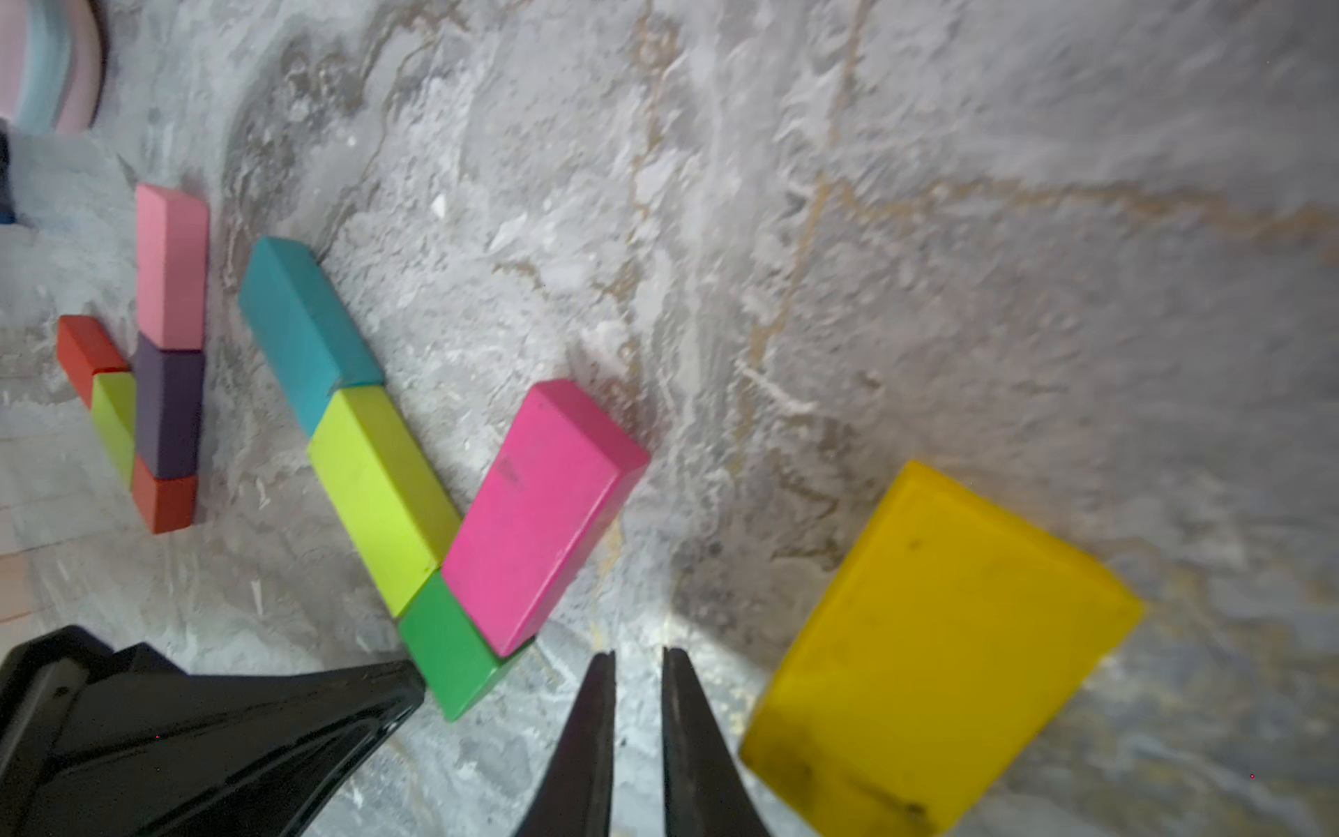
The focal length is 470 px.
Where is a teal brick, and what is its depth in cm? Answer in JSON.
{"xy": [304, 326], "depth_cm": 14.7}
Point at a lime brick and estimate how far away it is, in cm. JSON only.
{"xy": [386, 500], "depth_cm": 13.5}
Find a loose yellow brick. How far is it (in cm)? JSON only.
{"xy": [935, 651], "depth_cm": 7.1}
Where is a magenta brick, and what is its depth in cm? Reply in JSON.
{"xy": [542, 506], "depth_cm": 10.6}
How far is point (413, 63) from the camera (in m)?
0.133
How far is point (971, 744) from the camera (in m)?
0.070
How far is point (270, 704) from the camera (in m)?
0.129
